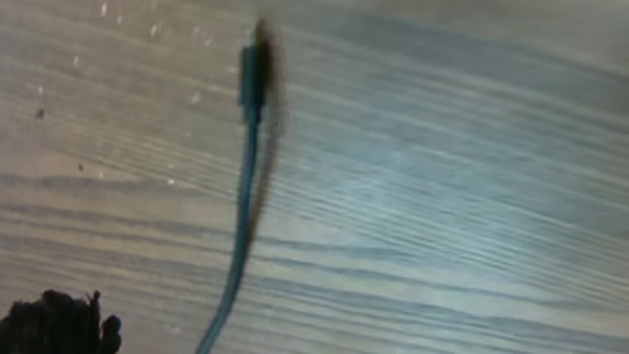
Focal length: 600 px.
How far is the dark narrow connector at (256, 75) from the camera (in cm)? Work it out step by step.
Real size ≈ 3.6 cm
Endpoints: (256, 24), (256, 121)
Size in pixels = 121 - 24 = 97 px
Depth = focal length * real size / size in pixels = 600 * 3.6 / 97 = 22.3 cm
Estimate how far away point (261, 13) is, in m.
0.205
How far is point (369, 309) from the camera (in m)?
0.247
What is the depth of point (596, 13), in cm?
18.1
